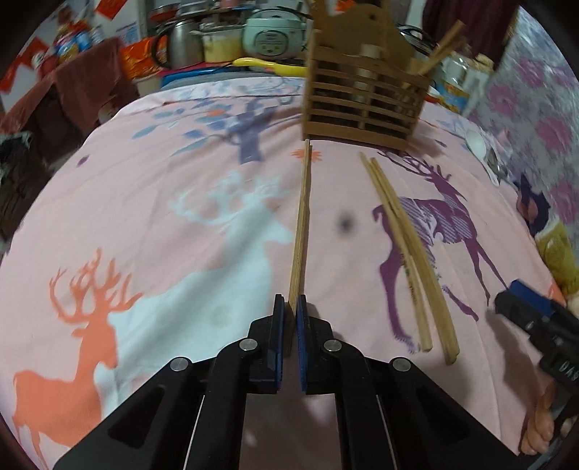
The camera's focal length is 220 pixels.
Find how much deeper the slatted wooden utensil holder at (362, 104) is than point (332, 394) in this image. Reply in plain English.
Close to 10.7 cm.

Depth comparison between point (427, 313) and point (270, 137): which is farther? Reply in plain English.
Point (270, 137) is the farther one.

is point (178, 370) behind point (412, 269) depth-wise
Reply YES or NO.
NO

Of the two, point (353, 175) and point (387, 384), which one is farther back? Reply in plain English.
I'd go with point (353, 175).

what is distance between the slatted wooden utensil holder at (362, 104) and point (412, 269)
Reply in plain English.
Straight line: 18.7 cm.

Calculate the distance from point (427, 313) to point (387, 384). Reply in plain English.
Around 9.0 cm.

